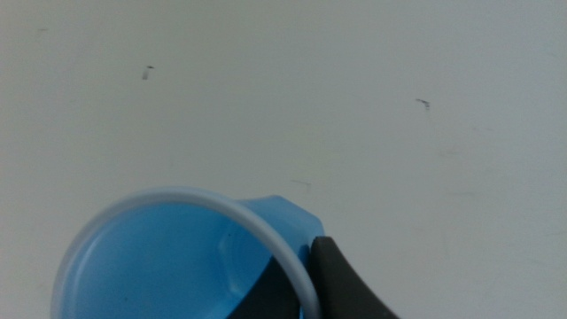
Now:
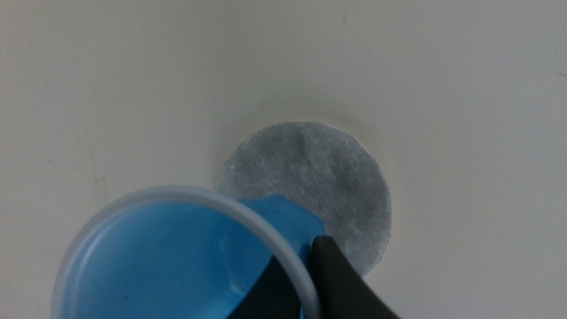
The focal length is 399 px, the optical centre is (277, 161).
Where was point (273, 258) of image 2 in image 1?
on the gripper
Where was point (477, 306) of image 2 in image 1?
out of view
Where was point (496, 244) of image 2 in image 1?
hidden
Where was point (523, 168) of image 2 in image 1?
hidden
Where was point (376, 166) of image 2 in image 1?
hidden
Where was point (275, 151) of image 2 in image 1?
hidden
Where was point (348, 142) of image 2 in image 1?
hidden
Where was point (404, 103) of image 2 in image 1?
hidden
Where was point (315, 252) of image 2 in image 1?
on the gripper
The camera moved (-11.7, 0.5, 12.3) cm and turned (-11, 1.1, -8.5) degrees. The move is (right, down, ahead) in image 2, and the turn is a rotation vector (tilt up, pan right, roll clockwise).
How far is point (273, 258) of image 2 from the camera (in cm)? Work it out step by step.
Match in image 1: it moves with the camera, so can't triangulate
Depth by eye ≈ 10.1 cm
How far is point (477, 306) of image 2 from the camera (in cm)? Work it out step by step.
Match in image 1: out of view, so can't triangulate
Depth by eye ≈ 18.4 cm
